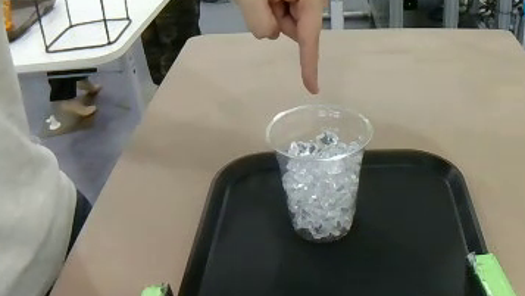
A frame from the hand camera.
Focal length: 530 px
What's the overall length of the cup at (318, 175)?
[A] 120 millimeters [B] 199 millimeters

A

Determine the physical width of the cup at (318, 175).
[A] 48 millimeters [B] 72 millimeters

B

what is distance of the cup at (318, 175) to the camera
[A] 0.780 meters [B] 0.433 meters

B

